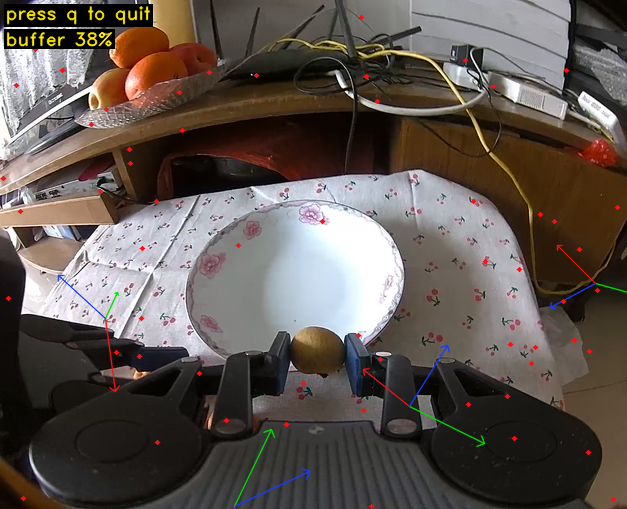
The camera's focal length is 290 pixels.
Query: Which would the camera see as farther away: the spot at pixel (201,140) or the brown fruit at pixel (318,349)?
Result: The spot at pixel (201,140)
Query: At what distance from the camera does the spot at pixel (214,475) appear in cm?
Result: About 4.1 centimeters
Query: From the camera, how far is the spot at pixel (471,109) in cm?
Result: About 26.6 centimeters
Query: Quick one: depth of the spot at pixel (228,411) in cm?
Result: About 6.2 centimeters
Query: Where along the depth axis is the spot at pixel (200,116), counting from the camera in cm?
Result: About 29.2 centimeters
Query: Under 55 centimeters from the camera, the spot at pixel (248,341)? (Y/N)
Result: Y
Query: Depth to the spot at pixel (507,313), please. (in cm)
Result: About 22.2 centimeters
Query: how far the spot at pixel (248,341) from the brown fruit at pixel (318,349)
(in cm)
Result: About 10.9 centimeters
